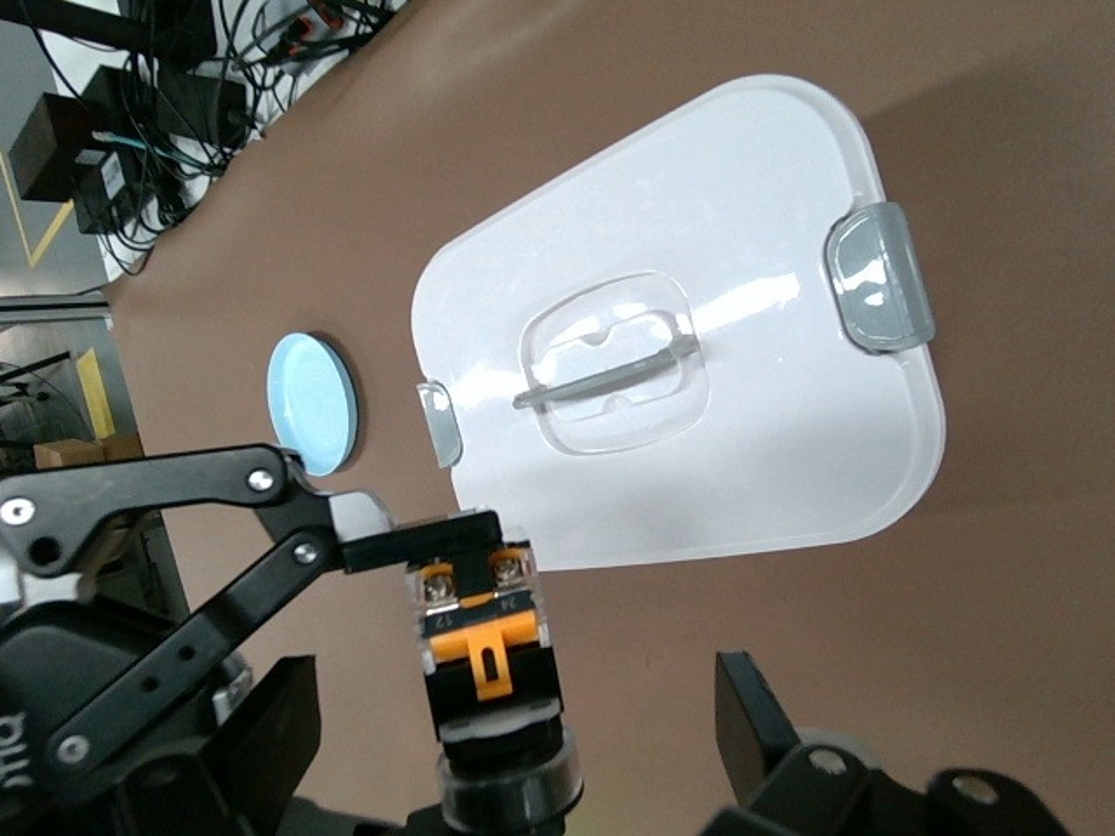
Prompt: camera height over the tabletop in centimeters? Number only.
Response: 48.3

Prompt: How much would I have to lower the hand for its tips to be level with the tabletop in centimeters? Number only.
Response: 37.2

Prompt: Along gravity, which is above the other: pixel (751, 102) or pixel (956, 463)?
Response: pixel (751, 102)

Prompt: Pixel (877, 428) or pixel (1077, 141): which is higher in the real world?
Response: pixel (877, 428)

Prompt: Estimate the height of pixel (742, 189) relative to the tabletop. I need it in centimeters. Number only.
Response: 15.4

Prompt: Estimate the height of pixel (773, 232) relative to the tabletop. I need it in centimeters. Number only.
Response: 15.4

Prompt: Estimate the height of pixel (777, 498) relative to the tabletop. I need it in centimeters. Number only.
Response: 15.2

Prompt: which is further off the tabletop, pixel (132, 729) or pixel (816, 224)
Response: pixel (132, 729)

